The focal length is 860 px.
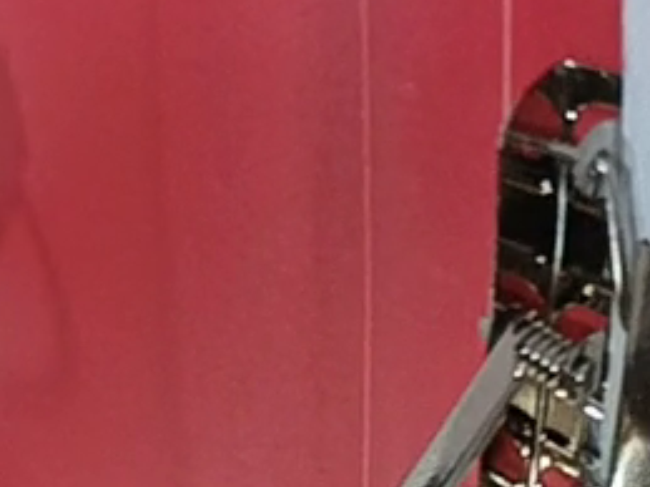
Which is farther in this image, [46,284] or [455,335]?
[46,284]

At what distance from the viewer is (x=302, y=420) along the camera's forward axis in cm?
14.5

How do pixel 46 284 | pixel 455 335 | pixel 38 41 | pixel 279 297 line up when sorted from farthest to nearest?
pixel 46 284 > pixel 38 41 > pixel 279 297 > pixel 455 335

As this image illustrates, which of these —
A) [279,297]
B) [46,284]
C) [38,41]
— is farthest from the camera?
[46,284]

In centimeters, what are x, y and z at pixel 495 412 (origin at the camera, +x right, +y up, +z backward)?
(2.1, -2.1, -10.3)

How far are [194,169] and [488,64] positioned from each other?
0.07 metres

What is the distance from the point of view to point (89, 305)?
0.19m

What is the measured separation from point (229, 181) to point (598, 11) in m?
0.07

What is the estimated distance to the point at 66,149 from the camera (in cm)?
17.9

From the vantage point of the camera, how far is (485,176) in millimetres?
102

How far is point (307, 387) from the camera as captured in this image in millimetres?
141

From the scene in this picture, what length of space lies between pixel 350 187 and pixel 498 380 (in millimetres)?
35

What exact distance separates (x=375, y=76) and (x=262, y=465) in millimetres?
83

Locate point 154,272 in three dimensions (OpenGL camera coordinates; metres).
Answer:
(-0.034, -0.006, -0.167)

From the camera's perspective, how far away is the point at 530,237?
0.10m

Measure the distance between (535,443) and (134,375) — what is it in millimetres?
108

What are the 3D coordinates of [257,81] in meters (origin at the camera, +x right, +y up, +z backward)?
(-0.010, 0.024, -0.127)

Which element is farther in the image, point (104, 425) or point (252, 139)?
point (104, 425)

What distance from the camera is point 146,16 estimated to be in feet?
0.47

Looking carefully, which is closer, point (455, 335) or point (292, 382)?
point (455, 335)

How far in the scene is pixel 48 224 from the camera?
195mm

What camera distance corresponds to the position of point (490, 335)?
10.8 centimetres
